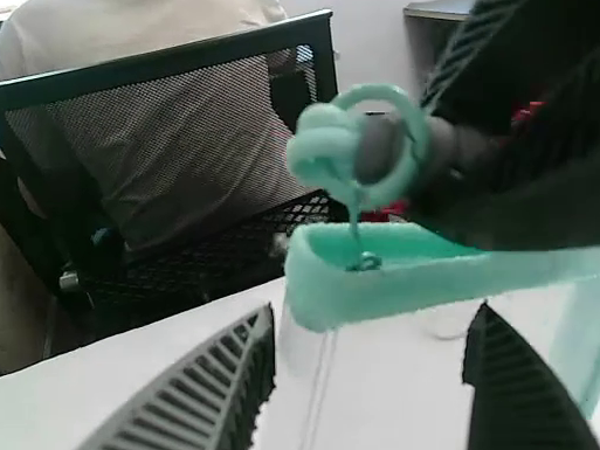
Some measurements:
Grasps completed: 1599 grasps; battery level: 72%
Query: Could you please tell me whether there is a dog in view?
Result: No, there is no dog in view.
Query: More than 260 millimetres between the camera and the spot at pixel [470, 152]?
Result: No
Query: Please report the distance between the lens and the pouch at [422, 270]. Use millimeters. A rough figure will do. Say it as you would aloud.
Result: One hundred twenty-five millimetres
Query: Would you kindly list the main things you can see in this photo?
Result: Mint-green-edged clear item, mint-green ring, black ribbed gripper fingers, mesh chair, seated person, white table
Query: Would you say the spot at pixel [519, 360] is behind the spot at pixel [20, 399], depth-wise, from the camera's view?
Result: No
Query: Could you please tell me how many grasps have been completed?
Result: 1599 grasps have been completed.
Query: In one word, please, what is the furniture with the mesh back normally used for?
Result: Sitting
